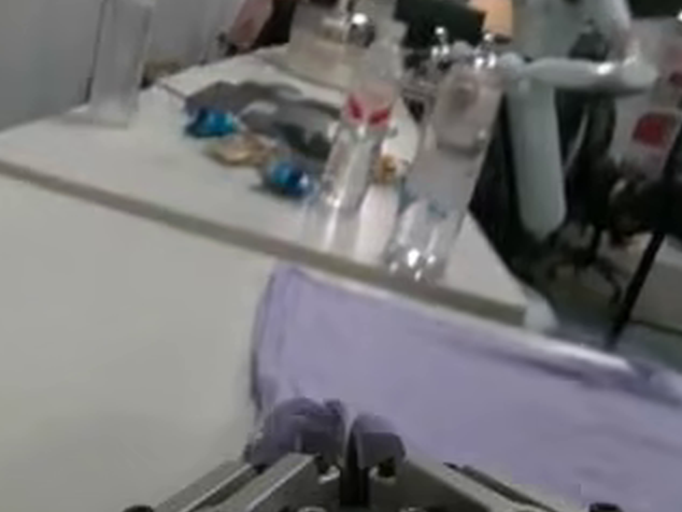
How far back from the lens is the surface at (622, 242), in meters? Tell me briefly. It's roughly 4.12 meters from the lens.
Tell me the distance between the camera and the surface at (650, 106). (Unit: meters) Tell me briefly. The depth is 5.36 meters.
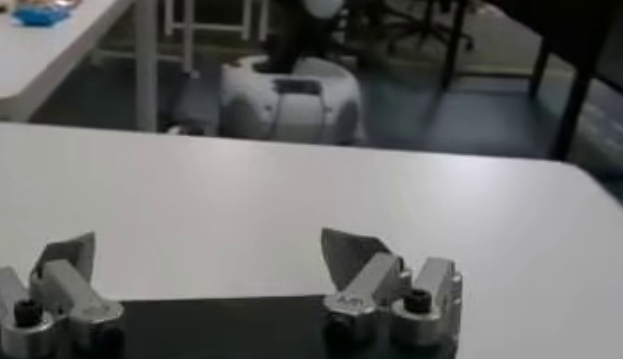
How far back from the lens is the surface at (477, 54), in meters? Tell me briefly. It's roughly 3.82 meters from the lens.
Tell me the distance between the camera and the surface at (263, 258). (Unit: meters) Tell me briefly. The depth is 0.44 meters.
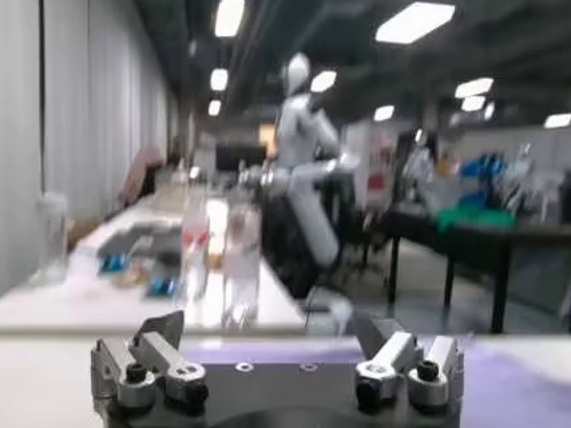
How far back from the lens is the surface at (401, 87), in meters? Tell me briefly. It's roughly 4.73 meters from the lens.
Tell me the distance between the camera and the surface at (218, 106). (Unit: meters) Tell me briefly. The depth is 4.50 meters.
